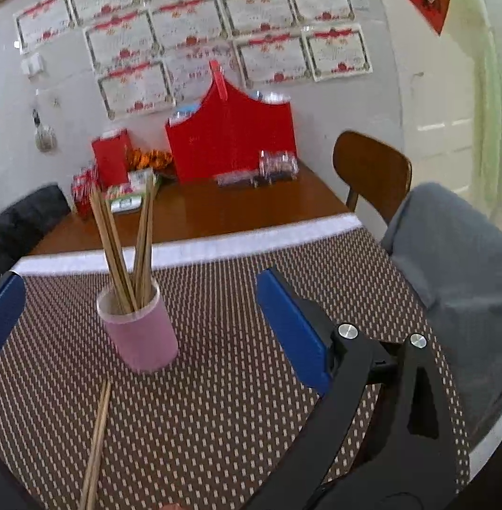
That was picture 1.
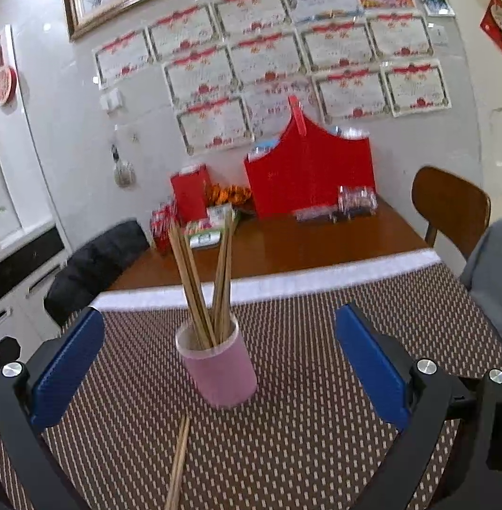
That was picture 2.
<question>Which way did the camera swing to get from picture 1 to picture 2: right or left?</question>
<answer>left</answer>
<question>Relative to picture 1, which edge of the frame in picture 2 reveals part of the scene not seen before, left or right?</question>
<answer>left</answer>
